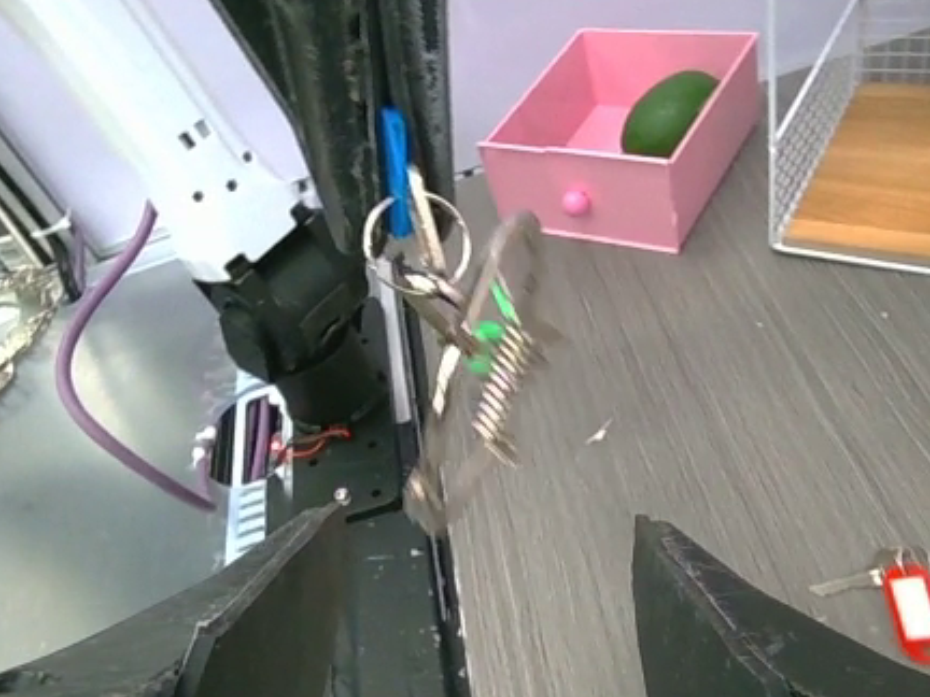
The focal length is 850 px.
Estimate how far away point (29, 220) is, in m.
0.742
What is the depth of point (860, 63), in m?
0.639
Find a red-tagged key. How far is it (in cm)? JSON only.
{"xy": [911, 588], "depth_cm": 39.2}
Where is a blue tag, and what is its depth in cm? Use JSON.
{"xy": [395, 125], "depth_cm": 13.7}
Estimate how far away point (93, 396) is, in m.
0.656
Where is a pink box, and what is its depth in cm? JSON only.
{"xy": [556, 164], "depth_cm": 58.2}
